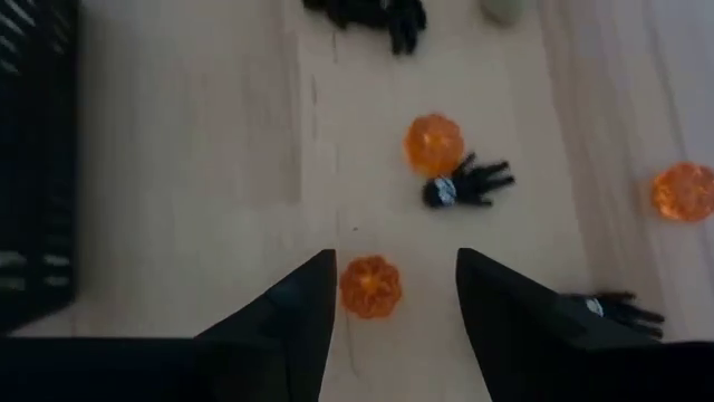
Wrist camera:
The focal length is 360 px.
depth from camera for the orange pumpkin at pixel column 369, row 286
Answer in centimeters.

13.0 cm

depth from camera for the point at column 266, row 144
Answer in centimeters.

14.4 cm

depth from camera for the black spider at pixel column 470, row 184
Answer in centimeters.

13.6 cm

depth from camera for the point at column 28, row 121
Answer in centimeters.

11.6 cm

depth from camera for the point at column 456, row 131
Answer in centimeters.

14.2 cm

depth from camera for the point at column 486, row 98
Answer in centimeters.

15.2 cm

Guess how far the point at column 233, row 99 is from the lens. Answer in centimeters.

14.7 cm

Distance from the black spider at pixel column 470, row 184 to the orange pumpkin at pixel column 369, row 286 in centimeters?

5.3 cm

